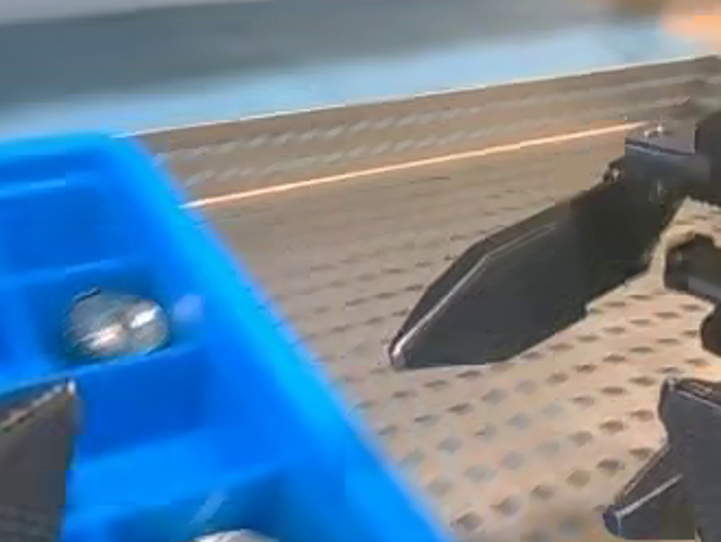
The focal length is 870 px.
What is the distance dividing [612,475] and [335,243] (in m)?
0.169

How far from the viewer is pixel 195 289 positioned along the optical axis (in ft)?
0.835

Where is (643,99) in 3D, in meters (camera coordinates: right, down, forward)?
(0.172, -0.104, 0.556)

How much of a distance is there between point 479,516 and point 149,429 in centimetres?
10.7

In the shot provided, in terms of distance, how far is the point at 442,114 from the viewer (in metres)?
0.481

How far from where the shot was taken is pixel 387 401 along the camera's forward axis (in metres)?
0.311

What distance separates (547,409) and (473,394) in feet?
0.089

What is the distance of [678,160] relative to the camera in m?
0.194

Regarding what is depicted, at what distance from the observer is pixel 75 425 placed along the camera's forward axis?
3.90 inches

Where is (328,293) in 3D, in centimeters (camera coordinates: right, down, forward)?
(-1.4, 1.0, 36.9)

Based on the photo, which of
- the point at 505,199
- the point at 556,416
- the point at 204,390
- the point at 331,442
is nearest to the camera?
the point at 331,442

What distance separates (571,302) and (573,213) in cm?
2.1

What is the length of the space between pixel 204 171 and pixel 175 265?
6.43 inches

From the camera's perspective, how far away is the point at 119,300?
0.914 ft

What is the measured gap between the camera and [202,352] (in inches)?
9.96

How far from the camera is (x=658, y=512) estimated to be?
0.143 metres

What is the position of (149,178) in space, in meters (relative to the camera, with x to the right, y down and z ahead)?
(-0.075, -0.033, 0.305)

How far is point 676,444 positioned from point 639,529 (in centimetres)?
4.6

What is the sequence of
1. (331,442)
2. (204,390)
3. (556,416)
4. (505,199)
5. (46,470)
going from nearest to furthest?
(46,470) → (331,442) → (204,390) → (556,416) → (505,199)

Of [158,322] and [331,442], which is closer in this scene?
[331,442]

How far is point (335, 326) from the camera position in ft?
1.138

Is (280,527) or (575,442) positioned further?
(575,442)

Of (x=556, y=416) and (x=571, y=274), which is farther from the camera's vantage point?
(x=556, y=416)
